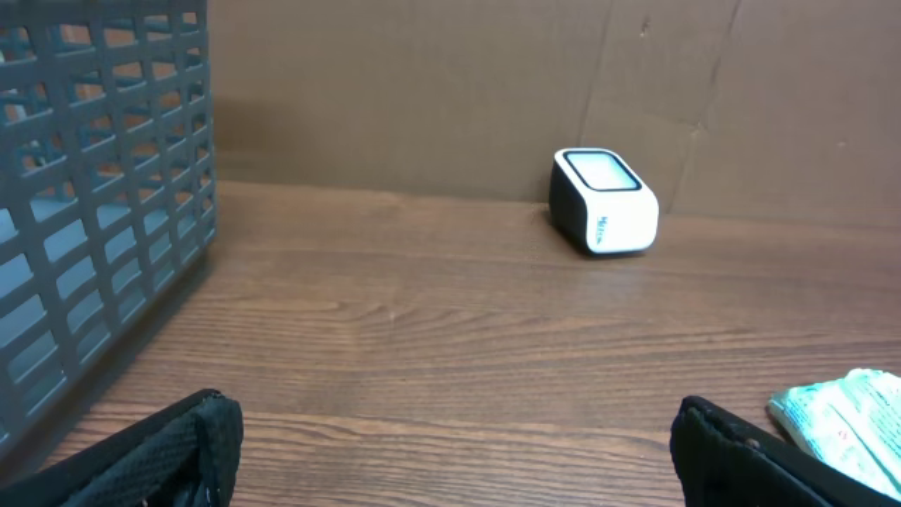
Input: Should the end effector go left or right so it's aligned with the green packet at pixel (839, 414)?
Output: right
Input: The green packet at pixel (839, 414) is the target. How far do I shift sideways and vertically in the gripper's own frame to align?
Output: 24.7 centimetres right and 14.7 centimetres down
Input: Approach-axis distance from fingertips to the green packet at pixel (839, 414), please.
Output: 14.4 centimetres
